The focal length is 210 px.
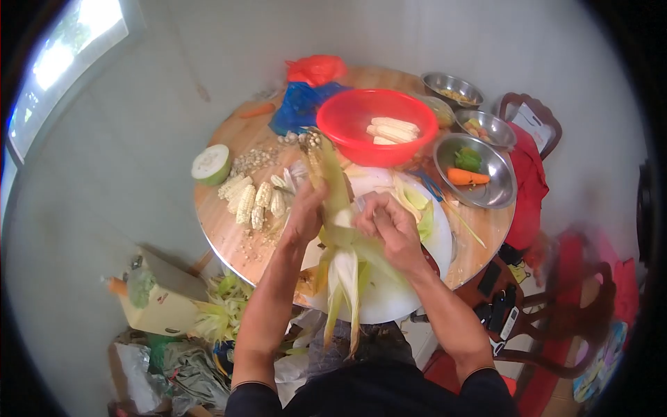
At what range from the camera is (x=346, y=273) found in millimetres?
362

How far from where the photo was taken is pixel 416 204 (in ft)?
1.677

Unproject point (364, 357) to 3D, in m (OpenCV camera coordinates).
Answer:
(0.093, 0.359, 0.437)

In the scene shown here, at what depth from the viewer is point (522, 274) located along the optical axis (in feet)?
3.255

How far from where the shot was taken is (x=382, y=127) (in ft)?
2.092

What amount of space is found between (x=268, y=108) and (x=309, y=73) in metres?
0.295

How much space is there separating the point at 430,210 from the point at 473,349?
1.104ft

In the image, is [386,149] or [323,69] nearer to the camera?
[386,149]

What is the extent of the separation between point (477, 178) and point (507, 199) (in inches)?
4.88

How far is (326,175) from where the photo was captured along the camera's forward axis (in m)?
0.332

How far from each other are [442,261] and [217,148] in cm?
74.8

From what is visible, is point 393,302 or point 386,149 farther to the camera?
point 386,149

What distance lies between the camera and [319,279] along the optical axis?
1.415 feet

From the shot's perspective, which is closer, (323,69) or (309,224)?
(309,224)

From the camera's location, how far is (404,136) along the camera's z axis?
1.894 ft

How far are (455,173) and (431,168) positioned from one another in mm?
87

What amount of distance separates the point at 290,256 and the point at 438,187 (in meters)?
0.468

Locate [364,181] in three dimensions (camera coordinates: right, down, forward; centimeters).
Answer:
(11.1, -9.2, 61.0)

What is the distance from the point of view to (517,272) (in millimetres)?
984

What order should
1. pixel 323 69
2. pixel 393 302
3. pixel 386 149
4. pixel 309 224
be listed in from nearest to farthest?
pixel 309 224 < pixel 393 302 < pixel 386 149 < pixel 323 69

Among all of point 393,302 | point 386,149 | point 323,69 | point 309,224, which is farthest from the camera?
point 323,69

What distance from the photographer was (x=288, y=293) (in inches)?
14.00

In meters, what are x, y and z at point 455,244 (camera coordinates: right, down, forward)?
(0.329, 0.080, 0.472)
